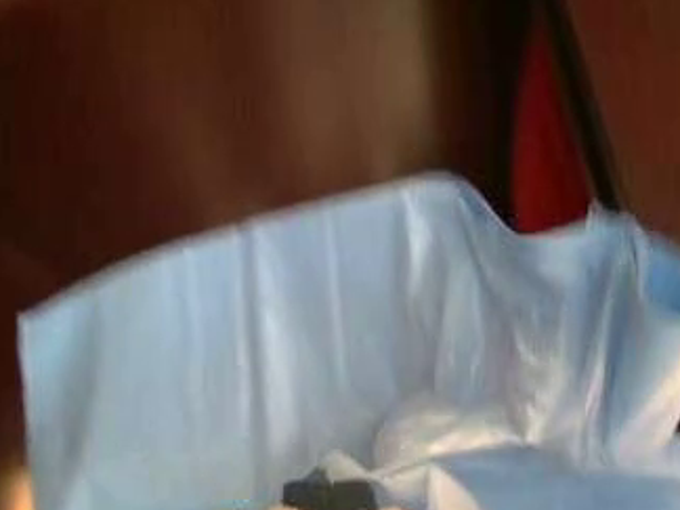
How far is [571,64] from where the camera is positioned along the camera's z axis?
17.63 inches

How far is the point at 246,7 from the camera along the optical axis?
0.56 meters

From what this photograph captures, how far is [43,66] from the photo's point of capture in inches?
21.40

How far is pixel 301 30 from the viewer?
58.7 centimetres

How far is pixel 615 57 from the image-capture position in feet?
1.42

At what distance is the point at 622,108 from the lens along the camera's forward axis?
0.42 m

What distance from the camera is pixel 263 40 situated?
583 mm

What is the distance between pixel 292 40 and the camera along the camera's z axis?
592 mm

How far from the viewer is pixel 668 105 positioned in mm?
418
